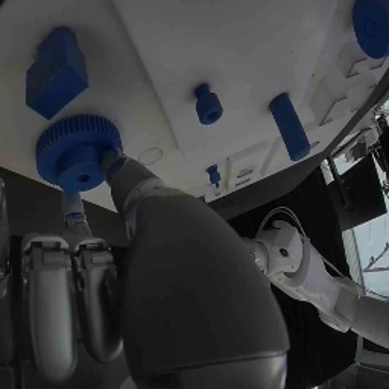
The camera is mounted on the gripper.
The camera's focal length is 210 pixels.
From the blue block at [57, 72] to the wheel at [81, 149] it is 6.3 centimetres.
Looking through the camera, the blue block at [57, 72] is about 5.1 centimetres away.
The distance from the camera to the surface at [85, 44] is 7.1 centimetres.
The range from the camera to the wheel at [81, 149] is 10.8 centimetres.
